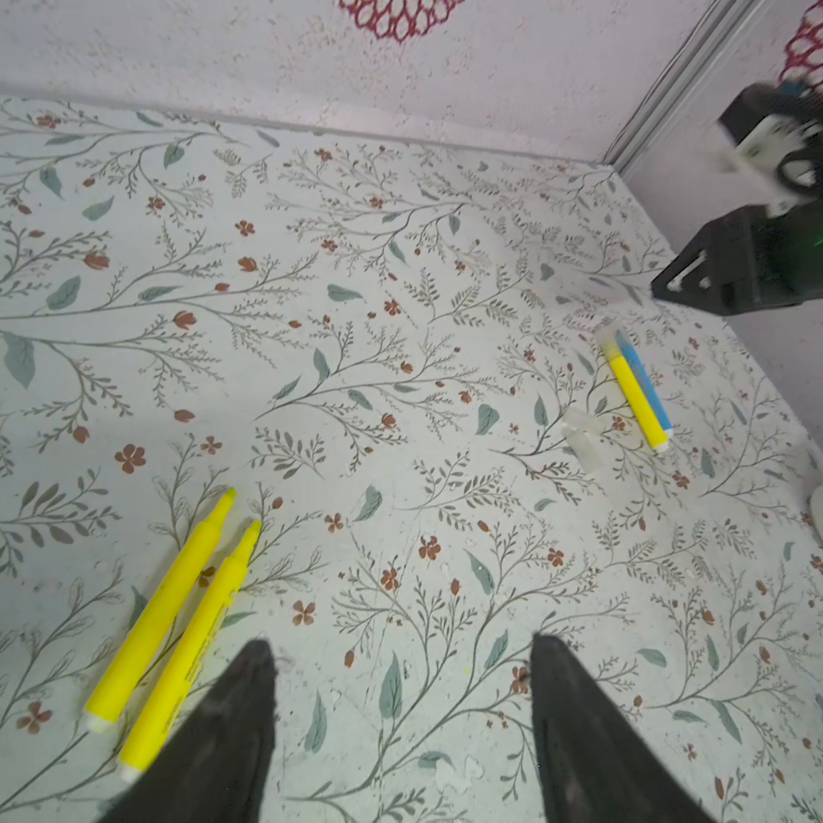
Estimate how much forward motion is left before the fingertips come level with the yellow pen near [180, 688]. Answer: Approx. 8.1 cm.
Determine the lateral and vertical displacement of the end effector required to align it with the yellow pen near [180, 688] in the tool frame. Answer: The alignment correction needed for the yellow pen near [180, 688] in the gripper frame is 11.2 cm to the left and 13.3 cm down.
